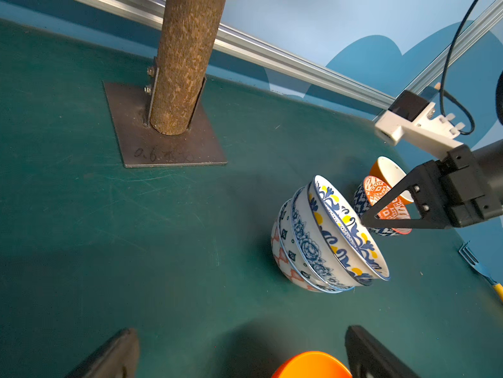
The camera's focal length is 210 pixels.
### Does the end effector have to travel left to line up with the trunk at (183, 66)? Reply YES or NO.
YES.

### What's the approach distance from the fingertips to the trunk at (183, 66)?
200 millimeters.

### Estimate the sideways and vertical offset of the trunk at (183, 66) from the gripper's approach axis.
62 millimeters to the left; 108 millimeters up.

